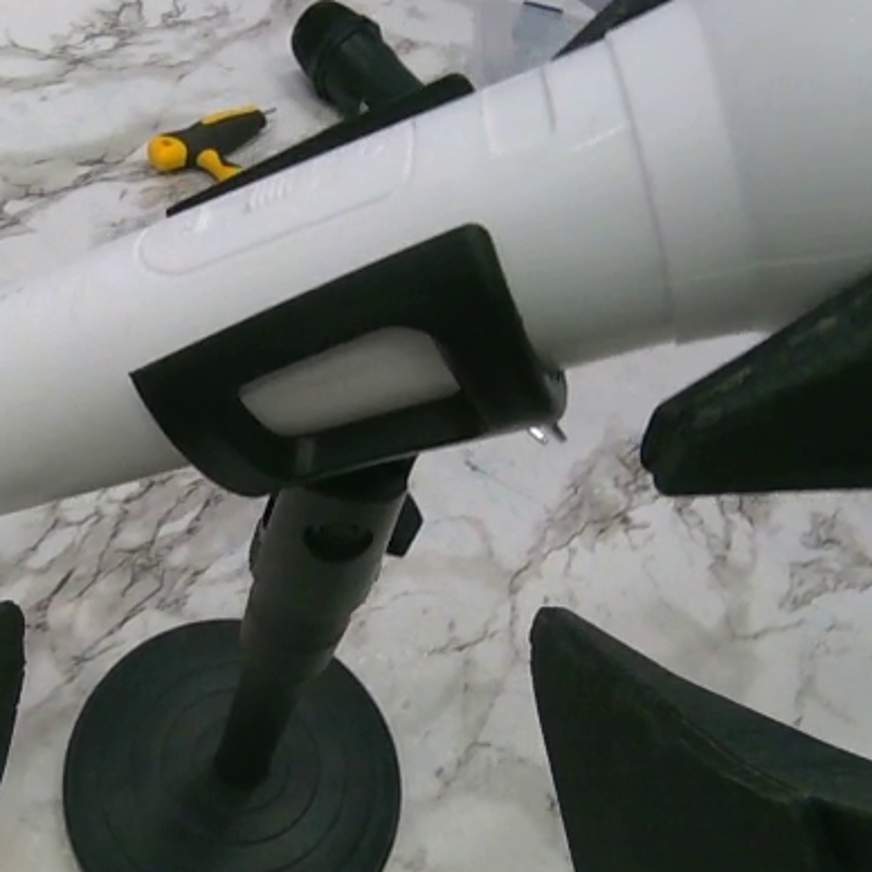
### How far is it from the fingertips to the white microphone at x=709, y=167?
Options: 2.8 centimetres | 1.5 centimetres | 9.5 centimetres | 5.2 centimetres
9.5 centimetres

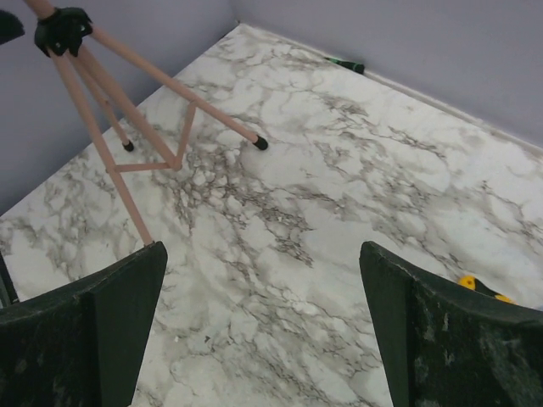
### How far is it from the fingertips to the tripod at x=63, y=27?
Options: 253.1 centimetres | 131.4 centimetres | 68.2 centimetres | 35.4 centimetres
35.4 centimetres

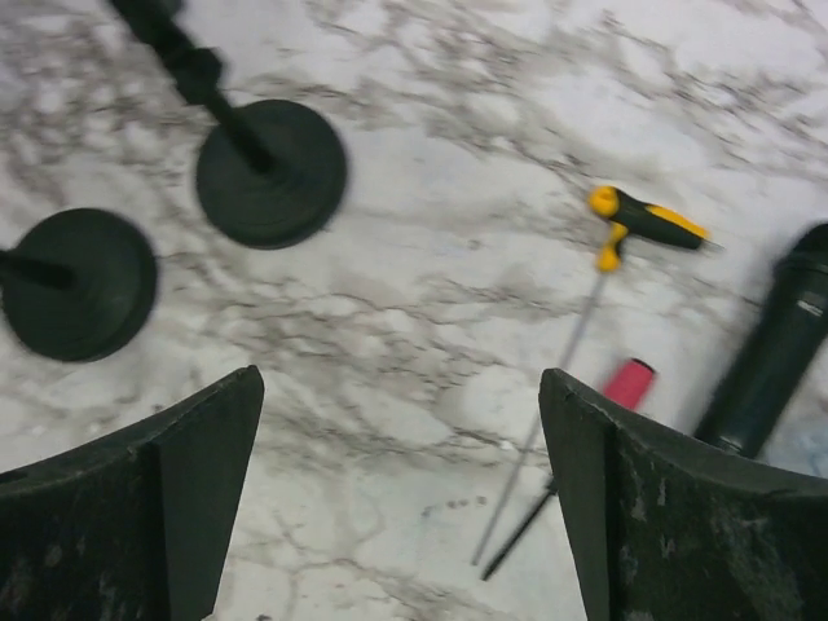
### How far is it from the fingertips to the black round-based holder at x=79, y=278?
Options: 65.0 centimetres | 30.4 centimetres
30.4 centimetres

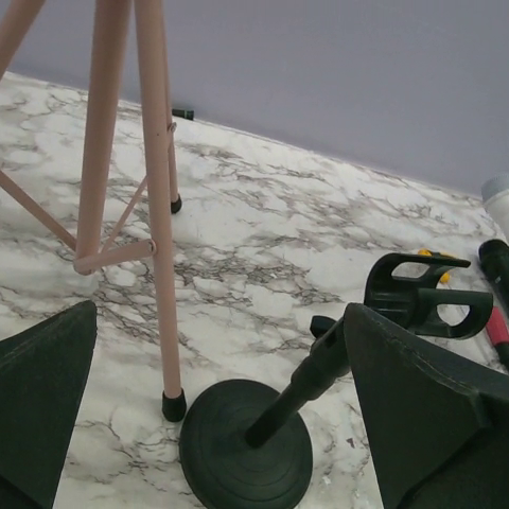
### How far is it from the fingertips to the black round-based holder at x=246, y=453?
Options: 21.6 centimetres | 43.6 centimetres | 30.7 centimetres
21.6 centimetres

